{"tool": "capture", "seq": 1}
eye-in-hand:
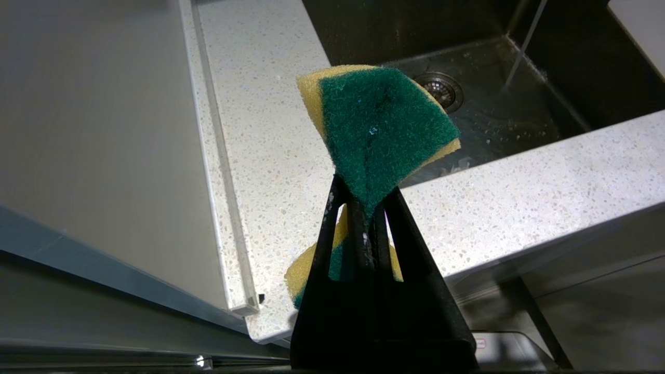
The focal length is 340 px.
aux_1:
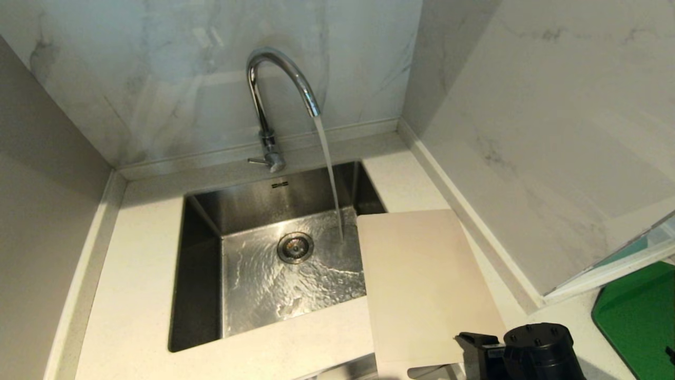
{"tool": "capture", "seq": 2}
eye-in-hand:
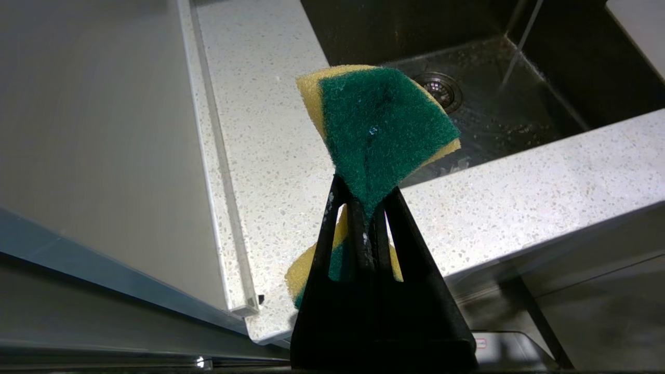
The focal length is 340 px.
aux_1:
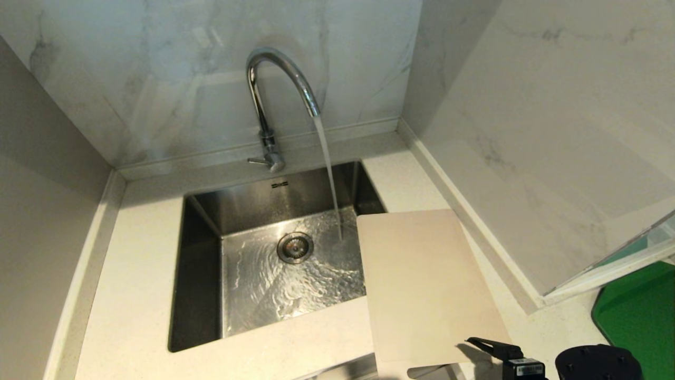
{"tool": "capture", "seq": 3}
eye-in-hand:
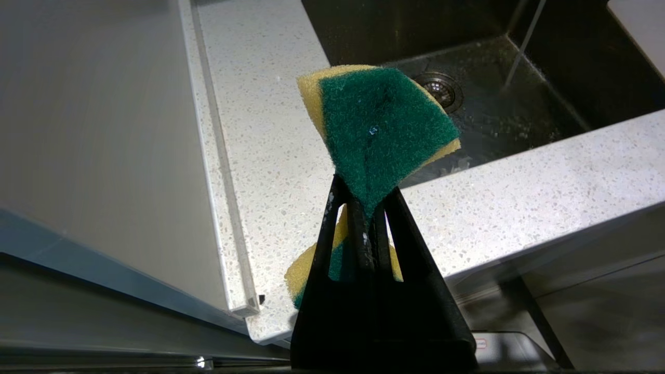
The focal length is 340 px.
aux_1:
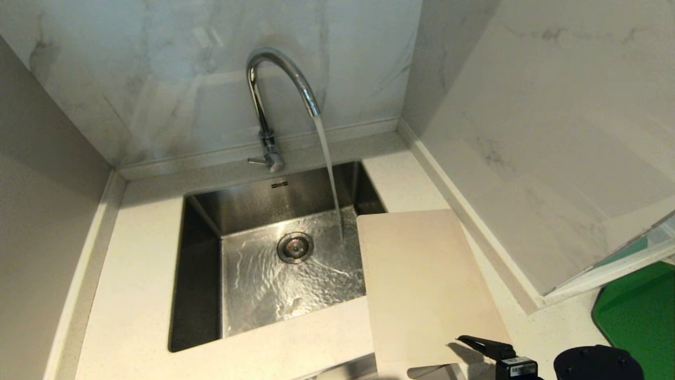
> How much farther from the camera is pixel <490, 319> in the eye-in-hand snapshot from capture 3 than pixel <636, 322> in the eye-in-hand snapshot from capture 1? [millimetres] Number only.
348
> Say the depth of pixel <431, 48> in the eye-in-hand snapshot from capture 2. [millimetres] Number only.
760
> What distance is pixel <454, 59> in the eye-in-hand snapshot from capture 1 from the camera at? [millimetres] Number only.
764
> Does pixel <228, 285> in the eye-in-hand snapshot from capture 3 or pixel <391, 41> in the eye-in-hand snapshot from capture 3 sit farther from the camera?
pixel <391, 41> in the eye-in-hand snapshot from capture 3
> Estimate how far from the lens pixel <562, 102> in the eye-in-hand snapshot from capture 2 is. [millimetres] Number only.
703
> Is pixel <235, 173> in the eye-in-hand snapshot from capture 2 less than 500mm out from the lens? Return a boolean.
true
